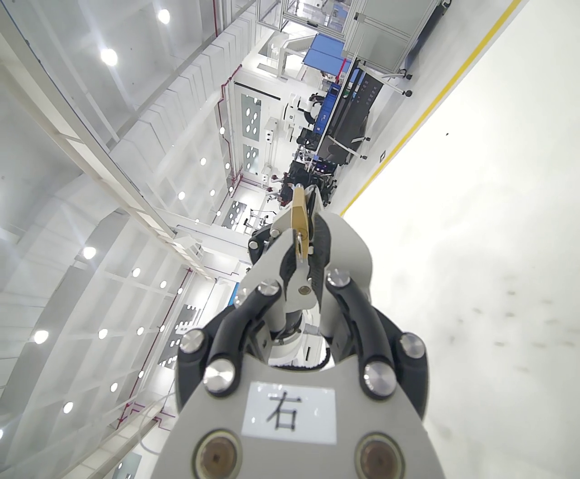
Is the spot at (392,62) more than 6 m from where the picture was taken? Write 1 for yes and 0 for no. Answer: 0
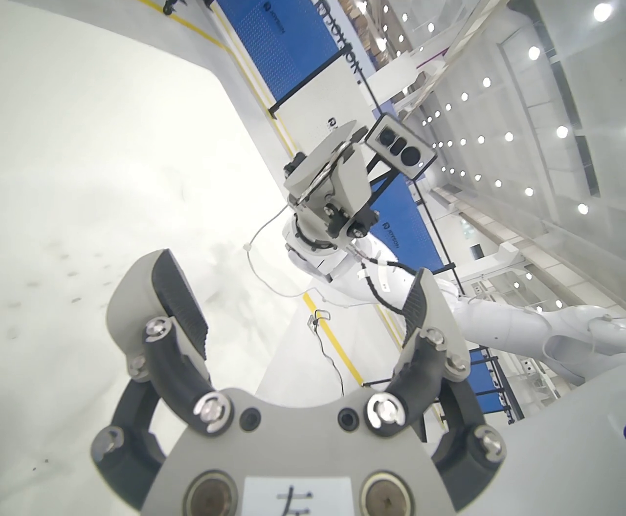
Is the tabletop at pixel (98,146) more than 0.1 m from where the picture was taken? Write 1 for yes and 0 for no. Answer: 1
